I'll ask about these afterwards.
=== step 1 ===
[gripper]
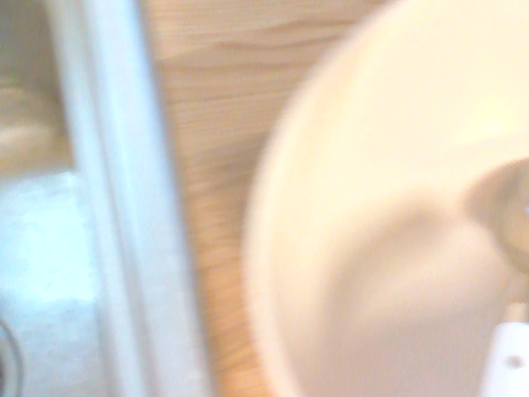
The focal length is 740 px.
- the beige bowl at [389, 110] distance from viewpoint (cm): 27.0
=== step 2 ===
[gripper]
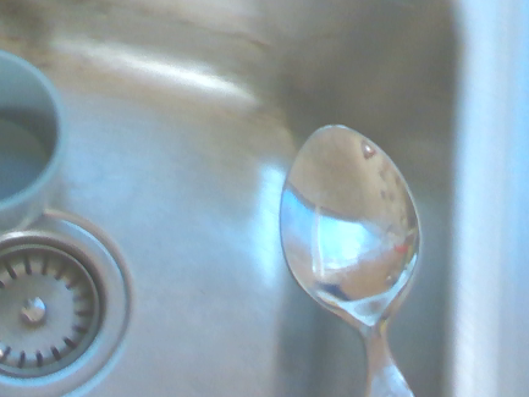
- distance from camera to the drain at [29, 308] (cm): 45.7
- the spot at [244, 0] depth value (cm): 43.1
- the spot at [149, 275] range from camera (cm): 46.0
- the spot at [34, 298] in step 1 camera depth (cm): 51.7
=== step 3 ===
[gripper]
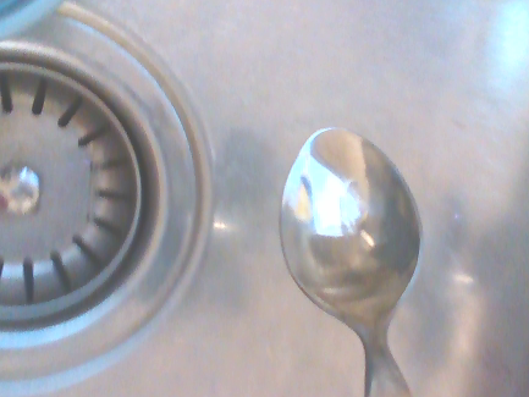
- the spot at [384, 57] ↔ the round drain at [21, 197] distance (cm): 12.9
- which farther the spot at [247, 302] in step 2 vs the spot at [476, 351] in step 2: spot at [247, 302] in step 2
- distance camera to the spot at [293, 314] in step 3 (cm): 25.2
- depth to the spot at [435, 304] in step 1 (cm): 29.1
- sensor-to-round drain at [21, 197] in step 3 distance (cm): 24.5
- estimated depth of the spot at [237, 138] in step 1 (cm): 32.8
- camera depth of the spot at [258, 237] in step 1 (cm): 22.3
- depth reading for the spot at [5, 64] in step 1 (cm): 47.8
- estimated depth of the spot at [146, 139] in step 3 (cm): 24.2
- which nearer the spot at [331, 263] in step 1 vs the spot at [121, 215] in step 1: spot at [331, 263] in step 1
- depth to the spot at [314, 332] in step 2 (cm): 45.0
